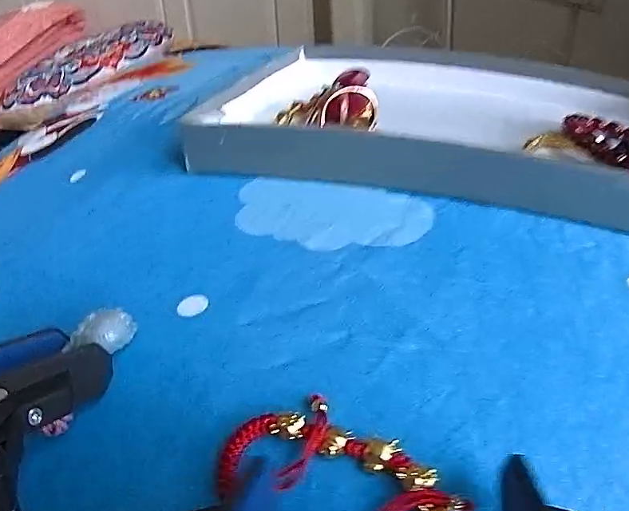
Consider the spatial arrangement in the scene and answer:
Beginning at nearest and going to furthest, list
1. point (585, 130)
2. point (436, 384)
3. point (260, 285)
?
point (436, 384)
point (260, 285)
point (585, 130)

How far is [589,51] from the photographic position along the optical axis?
0.756 m

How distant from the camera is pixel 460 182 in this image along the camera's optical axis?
8.68 inches

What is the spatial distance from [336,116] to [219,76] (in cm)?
19.2

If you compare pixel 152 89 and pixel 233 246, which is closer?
pixel 233 246

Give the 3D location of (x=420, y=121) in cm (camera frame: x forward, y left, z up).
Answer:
(30.1, -6.4, 8.7)

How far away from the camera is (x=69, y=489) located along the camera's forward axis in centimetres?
13.1

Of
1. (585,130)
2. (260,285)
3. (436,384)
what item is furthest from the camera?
(585,130)

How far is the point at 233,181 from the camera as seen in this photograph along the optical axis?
0.874 feet

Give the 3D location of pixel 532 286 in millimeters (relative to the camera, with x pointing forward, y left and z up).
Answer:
(176, -83, -10)

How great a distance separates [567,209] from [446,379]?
11.2cm

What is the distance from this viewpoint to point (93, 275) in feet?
0.719

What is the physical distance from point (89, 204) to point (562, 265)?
0.851 ft

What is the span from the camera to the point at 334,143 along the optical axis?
9.20 inches

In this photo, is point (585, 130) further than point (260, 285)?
Yes

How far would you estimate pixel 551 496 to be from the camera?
0.361ft

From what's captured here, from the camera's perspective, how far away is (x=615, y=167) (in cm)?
22.0

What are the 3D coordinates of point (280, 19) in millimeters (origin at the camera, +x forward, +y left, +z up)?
(974, 87, 510)

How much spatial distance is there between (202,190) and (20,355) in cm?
14.1

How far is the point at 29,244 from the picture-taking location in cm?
25.6

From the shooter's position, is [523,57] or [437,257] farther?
[523,57]

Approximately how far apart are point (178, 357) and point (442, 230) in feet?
0.397

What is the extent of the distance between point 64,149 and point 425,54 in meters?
0.294
